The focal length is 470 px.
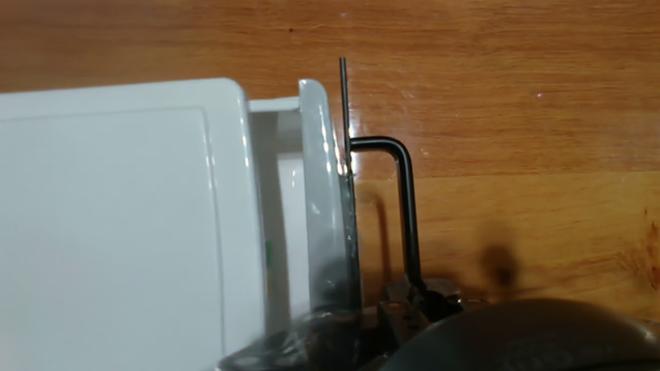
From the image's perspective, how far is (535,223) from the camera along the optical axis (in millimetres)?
367

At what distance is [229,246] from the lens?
0.178 metres

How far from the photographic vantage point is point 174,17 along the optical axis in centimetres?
39.1

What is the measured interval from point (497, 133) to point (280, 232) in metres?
0.203

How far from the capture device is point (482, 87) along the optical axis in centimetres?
37.6

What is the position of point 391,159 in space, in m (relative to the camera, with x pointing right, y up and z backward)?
(0.049, 0.021, -0.376)

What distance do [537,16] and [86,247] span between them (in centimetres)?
36.3

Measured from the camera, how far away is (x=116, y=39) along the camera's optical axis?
1.284ft

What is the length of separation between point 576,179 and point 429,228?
0.121 metres

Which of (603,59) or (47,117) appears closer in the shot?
(47,117)

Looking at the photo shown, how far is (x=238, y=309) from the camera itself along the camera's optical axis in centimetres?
17.7

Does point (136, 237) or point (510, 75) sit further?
point (510, 75)

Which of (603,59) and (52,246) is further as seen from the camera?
(603,59)

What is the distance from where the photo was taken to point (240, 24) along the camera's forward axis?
0.388 m

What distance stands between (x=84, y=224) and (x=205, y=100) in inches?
2.58

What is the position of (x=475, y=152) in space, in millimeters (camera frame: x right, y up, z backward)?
(116, 26, -373)

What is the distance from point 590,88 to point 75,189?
36.7 centimetres

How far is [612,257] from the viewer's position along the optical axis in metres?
0.364

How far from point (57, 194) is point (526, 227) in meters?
0.320

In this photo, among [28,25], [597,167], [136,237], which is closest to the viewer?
[136,237]

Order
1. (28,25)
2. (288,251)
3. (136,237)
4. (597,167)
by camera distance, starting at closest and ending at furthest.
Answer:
1. (136,237)
2. (288,251)
3. (597,167)
4. (28,25)

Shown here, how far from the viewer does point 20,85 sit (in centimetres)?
39.1

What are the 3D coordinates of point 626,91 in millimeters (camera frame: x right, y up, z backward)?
(235, 74, -371)
